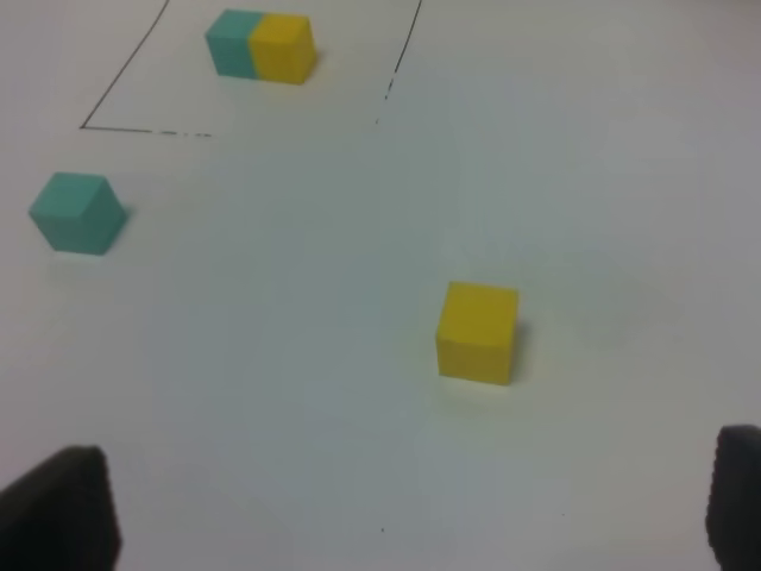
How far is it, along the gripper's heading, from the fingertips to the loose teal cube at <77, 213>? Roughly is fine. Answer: 36 cm more.
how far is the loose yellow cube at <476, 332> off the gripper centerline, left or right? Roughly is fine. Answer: Something like 5 cm right.
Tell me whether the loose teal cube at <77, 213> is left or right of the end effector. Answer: Left, as far as I can tell.
